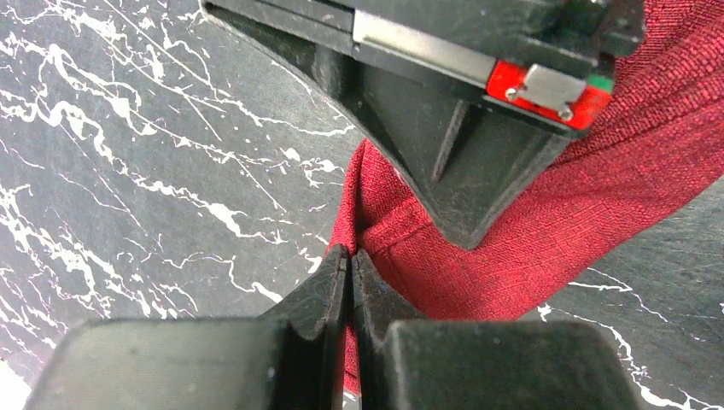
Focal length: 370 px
Prompt: Give the depth of the deep red fabric napkin at pixel (627,174) relative to the camera. No need to be exact.
Response: Approx. 112 mm

Prompt: sideways offset the deep red fabric napkin at pixel (627,174) vs gripper
No need to be exact.
Response: 86 mm to the right

